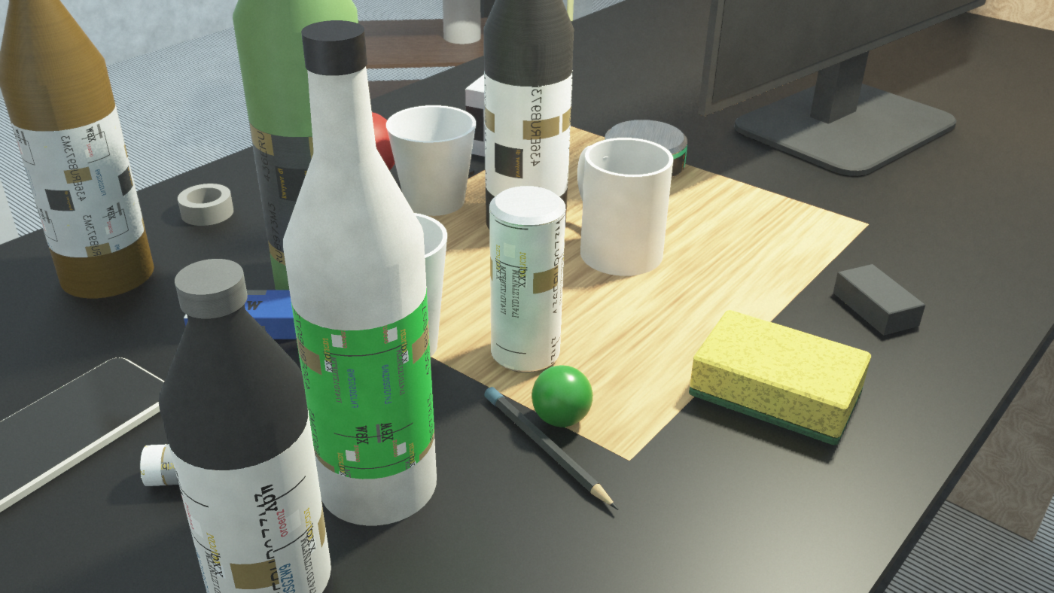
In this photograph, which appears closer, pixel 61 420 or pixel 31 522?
pixel 31 522

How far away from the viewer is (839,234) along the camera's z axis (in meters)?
0.912

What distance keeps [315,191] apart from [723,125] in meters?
0.714

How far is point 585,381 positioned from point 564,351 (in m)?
0.091

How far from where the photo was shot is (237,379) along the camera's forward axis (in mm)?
450

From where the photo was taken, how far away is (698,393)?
710 mm

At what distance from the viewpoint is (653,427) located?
2.248ft

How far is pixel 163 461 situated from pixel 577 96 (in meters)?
0.720

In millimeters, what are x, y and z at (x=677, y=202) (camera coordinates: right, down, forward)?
(148, -93, 961)

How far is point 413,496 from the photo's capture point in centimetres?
60.8

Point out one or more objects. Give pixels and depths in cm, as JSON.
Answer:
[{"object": "mug", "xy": [624, 205], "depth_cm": 80.9}, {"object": "cup", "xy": [432, 162], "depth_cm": 89.0}]

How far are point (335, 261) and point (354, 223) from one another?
0.022 meters

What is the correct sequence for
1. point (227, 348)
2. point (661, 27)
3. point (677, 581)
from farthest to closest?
point (661, 27), point (677, 581), point (227, 348)

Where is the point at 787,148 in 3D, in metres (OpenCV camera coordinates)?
(0.280, -0.159, 1.050)

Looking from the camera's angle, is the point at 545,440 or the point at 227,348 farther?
the point at 545,440

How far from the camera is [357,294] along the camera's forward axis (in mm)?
511

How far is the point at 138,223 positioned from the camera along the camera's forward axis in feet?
2.659

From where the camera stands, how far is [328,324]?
0.523m
